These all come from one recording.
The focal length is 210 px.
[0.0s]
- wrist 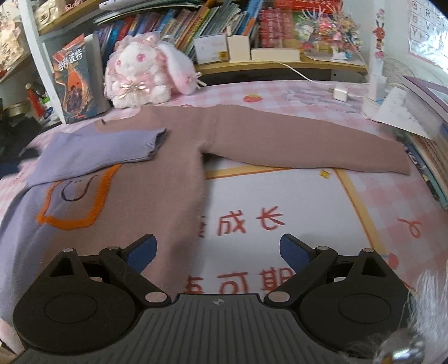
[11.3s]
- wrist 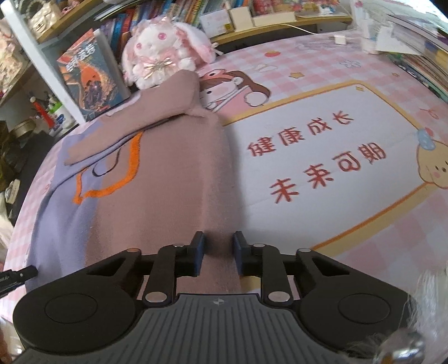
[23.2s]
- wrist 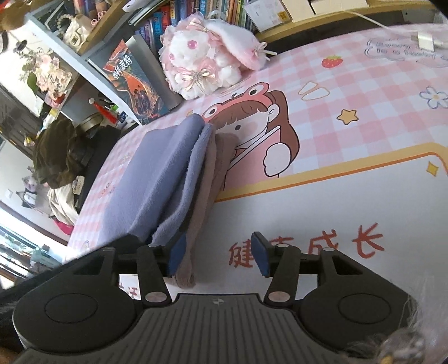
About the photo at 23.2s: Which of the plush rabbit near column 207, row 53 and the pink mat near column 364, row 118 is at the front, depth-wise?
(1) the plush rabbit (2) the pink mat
(2) the pink mat
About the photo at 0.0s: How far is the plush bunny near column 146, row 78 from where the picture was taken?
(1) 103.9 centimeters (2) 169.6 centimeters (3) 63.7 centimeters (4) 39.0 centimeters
(4) 39.0 centimeters
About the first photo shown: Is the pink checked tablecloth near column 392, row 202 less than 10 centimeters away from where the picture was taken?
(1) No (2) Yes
(1) No
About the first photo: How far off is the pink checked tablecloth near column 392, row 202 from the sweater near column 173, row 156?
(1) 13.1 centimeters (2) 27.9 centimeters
(2) 27.9 centimeters
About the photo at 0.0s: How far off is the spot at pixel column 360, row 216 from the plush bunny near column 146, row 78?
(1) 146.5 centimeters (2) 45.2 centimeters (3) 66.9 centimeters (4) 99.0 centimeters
(2) 45.2 centimeters
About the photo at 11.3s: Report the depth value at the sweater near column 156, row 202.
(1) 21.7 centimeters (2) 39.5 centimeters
(1) 21.7 centimeters
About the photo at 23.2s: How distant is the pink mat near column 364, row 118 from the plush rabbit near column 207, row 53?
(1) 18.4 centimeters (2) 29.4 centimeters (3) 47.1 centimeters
(2) 29.4 centimeters
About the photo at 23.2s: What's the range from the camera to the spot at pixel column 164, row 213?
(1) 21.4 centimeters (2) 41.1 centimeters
(1) 21.4 centimeters
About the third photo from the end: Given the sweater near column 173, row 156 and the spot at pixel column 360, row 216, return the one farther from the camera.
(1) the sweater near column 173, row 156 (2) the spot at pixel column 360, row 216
(1) the sweater near column 173, row 156
